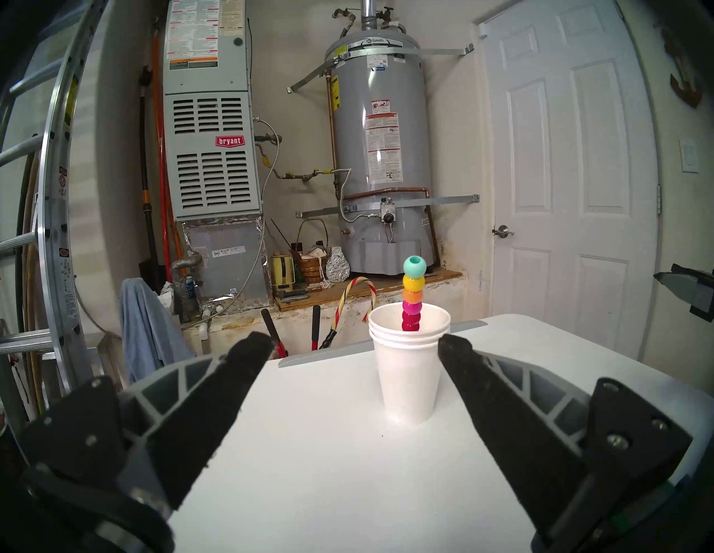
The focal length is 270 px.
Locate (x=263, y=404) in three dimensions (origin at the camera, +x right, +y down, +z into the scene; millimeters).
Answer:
(-121, 172, 346)

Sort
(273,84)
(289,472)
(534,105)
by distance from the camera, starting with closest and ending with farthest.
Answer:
(289,472), (534,105), (273,84)

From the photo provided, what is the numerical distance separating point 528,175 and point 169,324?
164.1 cm

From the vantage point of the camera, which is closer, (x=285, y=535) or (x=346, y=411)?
(x=285, y=535)

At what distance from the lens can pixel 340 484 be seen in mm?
228

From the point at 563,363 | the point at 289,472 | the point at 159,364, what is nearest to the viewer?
the point at 289,472

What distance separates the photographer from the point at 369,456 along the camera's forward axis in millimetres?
260

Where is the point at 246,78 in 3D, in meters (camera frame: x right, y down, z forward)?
(-0.455, -0.826, 1.020)

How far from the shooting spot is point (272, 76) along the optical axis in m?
1.70

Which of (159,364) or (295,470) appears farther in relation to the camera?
(159,364)

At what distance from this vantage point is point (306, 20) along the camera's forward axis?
1.69 m

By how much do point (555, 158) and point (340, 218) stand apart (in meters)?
1.17

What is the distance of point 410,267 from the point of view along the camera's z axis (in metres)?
0.20

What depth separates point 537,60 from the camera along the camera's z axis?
1.01 meters

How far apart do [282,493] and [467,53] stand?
1.95 metres

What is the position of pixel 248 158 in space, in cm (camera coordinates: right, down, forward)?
(-44.3, -49.0, 108.8)

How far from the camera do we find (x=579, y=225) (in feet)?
3.42

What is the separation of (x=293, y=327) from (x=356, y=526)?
1123 millimetres

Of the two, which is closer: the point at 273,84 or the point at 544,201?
the point at 544,201

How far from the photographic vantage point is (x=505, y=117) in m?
1.26

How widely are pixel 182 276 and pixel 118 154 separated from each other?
0.64m

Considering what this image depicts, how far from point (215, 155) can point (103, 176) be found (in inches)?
18.42

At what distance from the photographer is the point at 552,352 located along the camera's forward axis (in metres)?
0.42
